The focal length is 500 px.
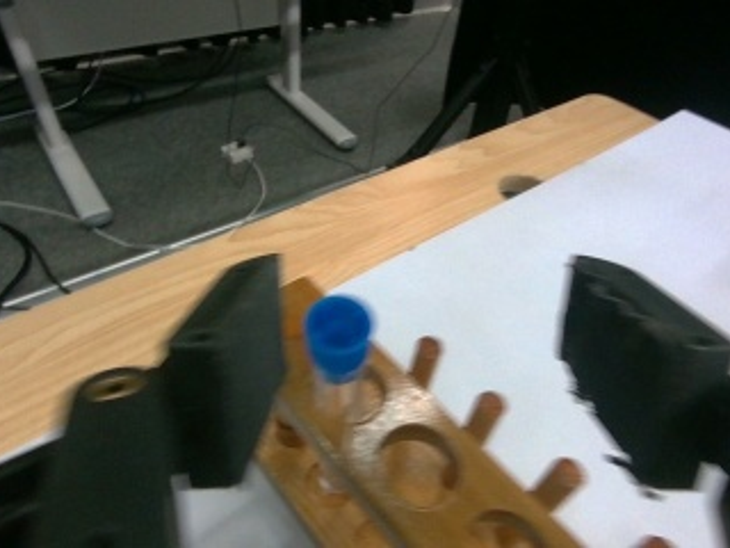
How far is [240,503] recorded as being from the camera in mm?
202

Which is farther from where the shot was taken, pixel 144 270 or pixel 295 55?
pixel 295 55

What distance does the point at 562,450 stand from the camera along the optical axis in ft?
0.755

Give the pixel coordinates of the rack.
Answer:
(432, 455)

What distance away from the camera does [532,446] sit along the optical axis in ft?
0.757

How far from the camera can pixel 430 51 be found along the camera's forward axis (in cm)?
217.7

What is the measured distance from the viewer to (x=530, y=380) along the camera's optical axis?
0.257 meters

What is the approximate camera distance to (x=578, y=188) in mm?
391

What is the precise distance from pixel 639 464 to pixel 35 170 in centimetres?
160.7

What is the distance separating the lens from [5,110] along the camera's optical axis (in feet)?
4.923

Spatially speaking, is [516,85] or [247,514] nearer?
[247,514]

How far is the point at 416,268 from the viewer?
30.8cm

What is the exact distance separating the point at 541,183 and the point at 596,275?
32.4cm

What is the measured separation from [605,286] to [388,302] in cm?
20.3

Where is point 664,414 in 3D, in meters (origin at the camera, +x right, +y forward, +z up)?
(0.043, 0.069, -0.020)

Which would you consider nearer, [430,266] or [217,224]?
[430,266]

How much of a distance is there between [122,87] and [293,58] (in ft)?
1.947

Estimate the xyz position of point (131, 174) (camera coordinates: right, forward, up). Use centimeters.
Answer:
(-64.2, 137.8, 27.3)

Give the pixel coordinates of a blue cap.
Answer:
(338,343)
